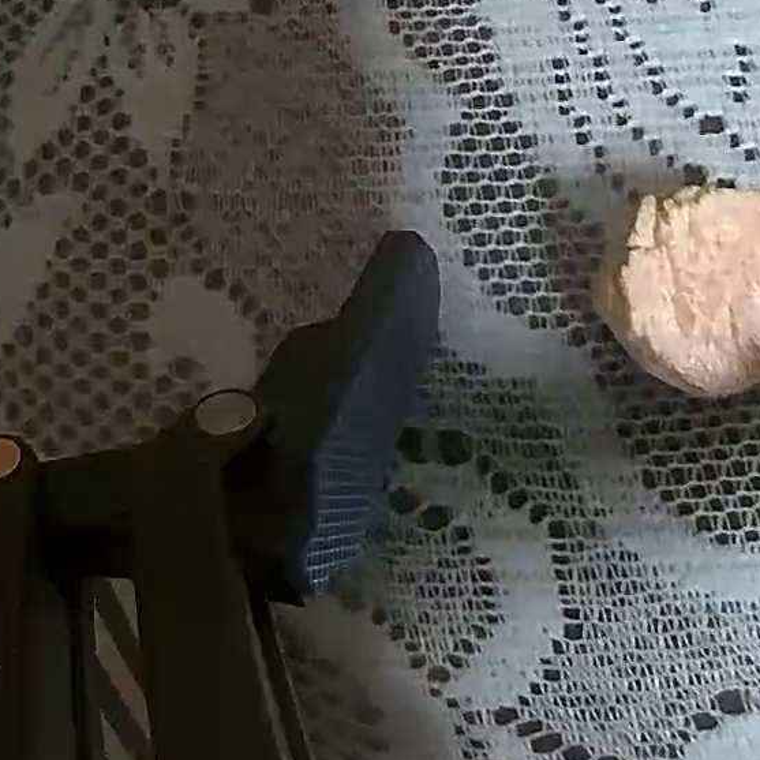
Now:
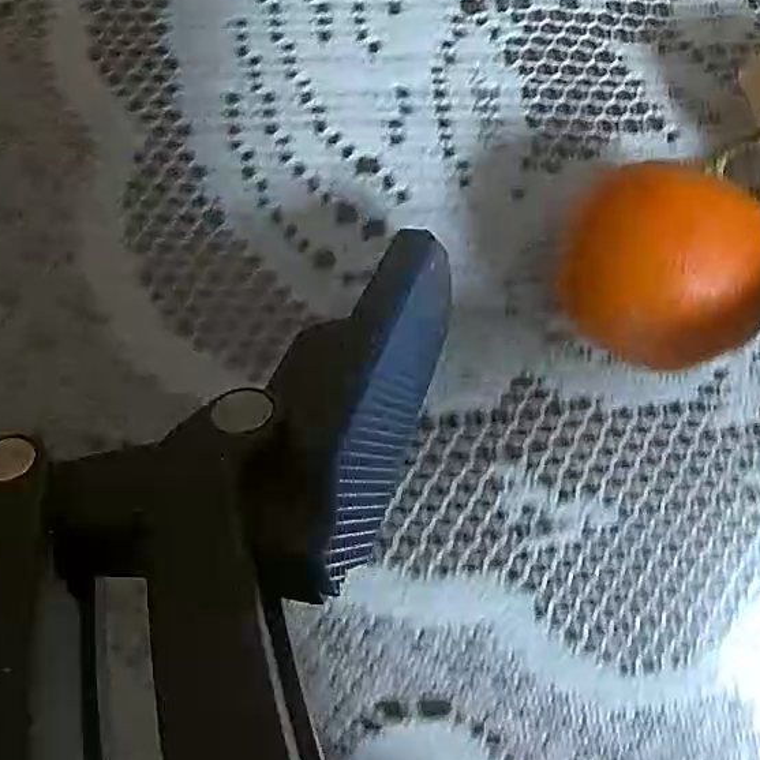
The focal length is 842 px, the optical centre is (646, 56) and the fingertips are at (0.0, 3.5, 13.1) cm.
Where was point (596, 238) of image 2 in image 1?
out of view
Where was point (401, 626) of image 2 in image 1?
[750, 611]
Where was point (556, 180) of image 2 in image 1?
out of view
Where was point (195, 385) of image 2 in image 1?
[528, 366]
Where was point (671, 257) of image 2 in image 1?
out of view
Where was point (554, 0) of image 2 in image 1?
out of view
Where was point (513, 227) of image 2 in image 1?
out of view
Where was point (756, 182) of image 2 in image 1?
out of view
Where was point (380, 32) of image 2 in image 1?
out of view
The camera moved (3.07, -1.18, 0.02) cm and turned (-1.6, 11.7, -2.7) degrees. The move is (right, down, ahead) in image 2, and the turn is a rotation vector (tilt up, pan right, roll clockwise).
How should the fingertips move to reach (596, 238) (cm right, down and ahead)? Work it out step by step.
Same point in image 1: out of view, so can't triangulate
Depth ≈ 11.6 cm
Right of the camera = (x - centre x) · depth / focal length = (596 - 646) · 11.6 / 842 = -0.7 cm
Down from the camera = (y - centre y) · depth / focal length = (238 - 56) · 11.6 / 842 = 2.5 cm
Offset = (right, down, depth) - fingertips = (-0.7, 2.5, 11.6) - (0.0, 3.5, 13.1) = (-0.7, -1.0, -1.5) cm
Would the fingertips close on that exact spot? maybe
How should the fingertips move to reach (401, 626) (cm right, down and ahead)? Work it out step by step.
Same point in image 1: (750, 611)
Lens distortion: too large to triangulate
Depth ≈ 11.4 cm
Right of the camera ≈ -4.1 cm
Down from the camera ≈ 9.7 cm
Offset = (right, down, depth) - fingertips = (-4.1, 9.7, 11.4) - (0.0, 3.5, 13.1) = (-4.1, 6.2, -1.7) cm
Would the fingertips close on that exact spot? no
